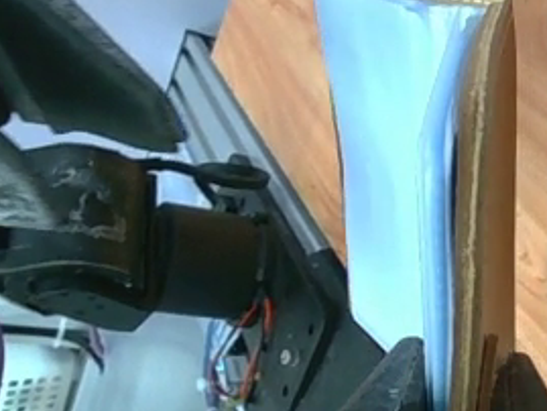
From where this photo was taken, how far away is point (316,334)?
45.8 cm
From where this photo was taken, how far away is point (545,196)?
31.7 cm
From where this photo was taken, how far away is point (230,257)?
50.8 cm
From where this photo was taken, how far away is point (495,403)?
10.8 cm
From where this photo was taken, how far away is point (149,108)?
21.4 cm
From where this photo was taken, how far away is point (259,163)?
59.1 cm
